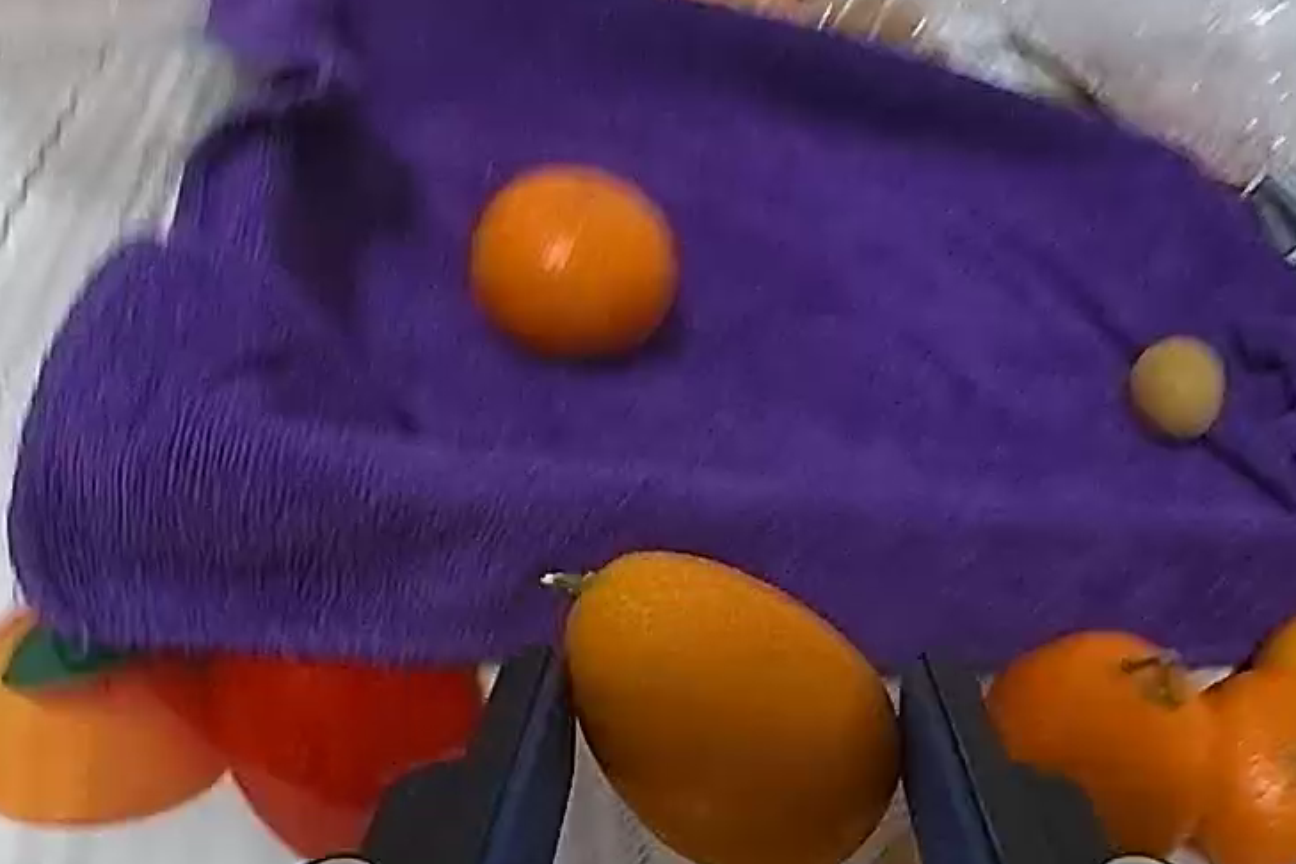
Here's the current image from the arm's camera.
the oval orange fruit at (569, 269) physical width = 41 mm
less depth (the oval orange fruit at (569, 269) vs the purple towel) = the purple towel
